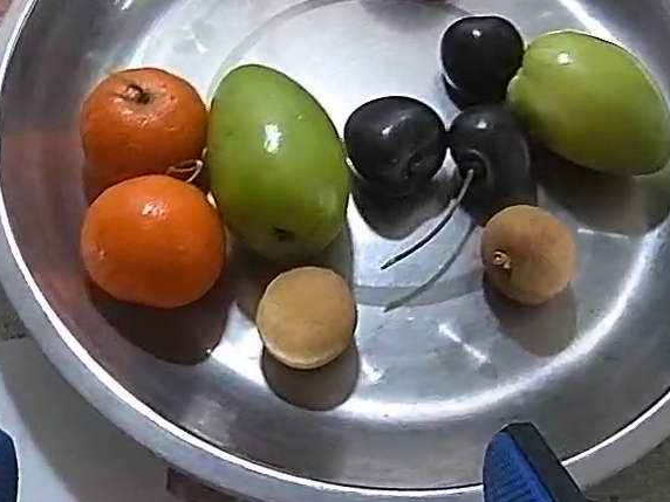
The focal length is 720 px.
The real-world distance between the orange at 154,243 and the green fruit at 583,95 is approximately 12.3 cm.
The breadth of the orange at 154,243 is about 3.7 cm.
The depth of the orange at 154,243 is 17.4 cm.
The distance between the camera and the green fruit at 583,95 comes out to 18.0 cm.
